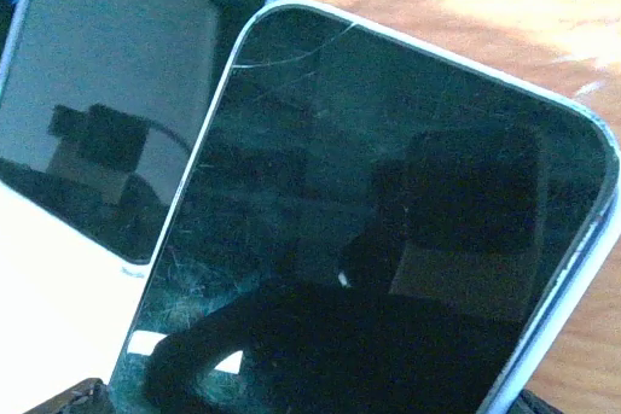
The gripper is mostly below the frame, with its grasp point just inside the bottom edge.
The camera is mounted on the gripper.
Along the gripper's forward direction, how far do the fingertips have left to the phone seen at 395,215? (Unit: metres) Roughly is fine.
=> 0.01 metres
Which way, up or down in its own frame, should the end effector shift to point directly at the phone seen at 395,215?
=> up
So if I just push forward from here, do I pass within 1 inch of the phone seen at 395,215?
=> no
